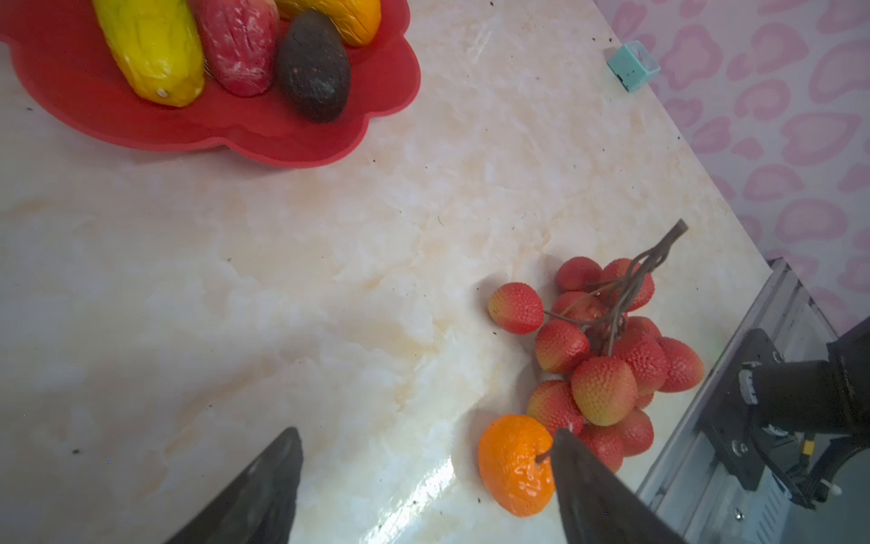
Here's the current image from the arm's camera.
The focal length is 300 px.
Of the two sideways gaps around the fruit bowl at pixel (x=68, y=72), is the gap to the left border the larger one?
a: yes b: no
b
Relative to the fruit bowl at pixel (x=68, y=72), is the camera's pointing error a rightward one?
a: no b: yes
b
